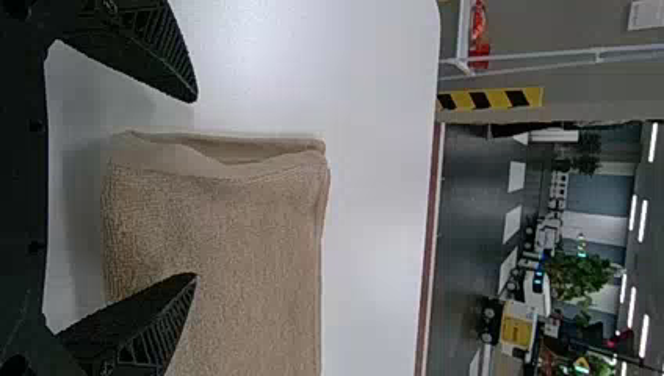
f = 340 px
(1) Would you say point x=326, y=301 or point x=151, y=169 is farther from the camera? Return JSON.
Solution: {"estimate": "point x=326, y=301"}
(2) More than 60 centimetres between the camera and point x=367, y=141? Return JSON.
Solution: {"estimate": false}
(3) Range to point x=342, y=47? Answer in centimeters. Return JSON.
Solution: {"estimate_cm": 32.0}
